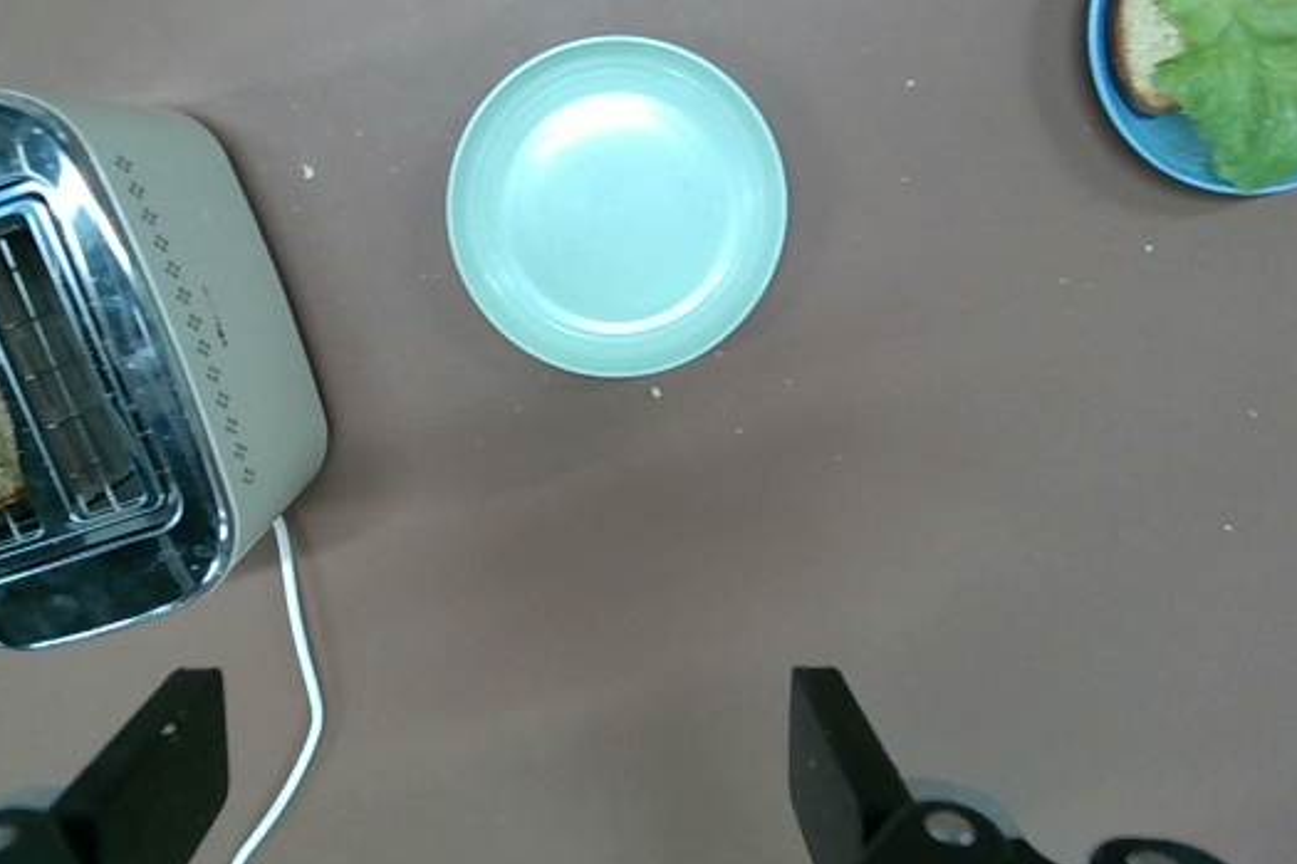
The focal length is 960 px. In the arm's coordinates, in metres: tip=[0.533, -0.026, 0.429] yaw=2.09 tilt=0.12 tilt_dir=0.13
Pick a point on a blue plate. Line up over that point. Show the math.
Blue plate: at (617, 179)
Where the gripper would land: (587, 285)
Gap right in the image ≈ 0.020 m
Gap up in the image ≈ 0.063 m
Image right, in the arm's axes = (cos(yaw), sin(yaw)) = (cos(2.09), sin(2.09)) = (-0.496, 0.868)
Image up, in the arm's axes = (-sin(yaw), cos(yaw)) = (-0.868, -0.496)
Move = gap right × image right + gap up × image up = 0.020 × (-0.496, 0.868) + 0.063 × (-0.868, -0.496) = (-0.065, -0.014) m
Target = tip + move = (0.533, -0.026) + (-0.065, -0.014) = (0.468, -0.040) m
Distance to move = √((-0.065)² + (-0.014)²) = 0.066 m
Already lined up (within 0.02 m)? 0.066 ≥ 0.02, so no
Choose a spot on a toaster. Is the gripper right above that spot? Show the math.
Toaster: at (82, 228)
Where the gripper would land: (587, 285)
Gap right in the image ≈ -0.211 m
Gap up in the image ≈ 0.057 m
Image right, in the arm's axes = (cos(yaw), sin(yaw)) = (cos(2.09), sin(2.09)) = (-0.496, 0.868)
Image up, in the arm's axes = (-sin(yaw), cos(yaw)) = (-0.868, -0.496)
Move = gap right × image right + gap up × image up = -0.211 × (-0.496, 0.868) + 0.057 × (-0.868, -0.496) = (0.055, -0.211) m
Target = tip + move = (0.533, -0.026) + (0.055, -0.211) = (0.588, -0.237) m
Distance to move = √(0.055² + (-0.211)²) = 0.218 m
Lined up (within 0.02 m)? 0.218 ≥ 0.02, so no
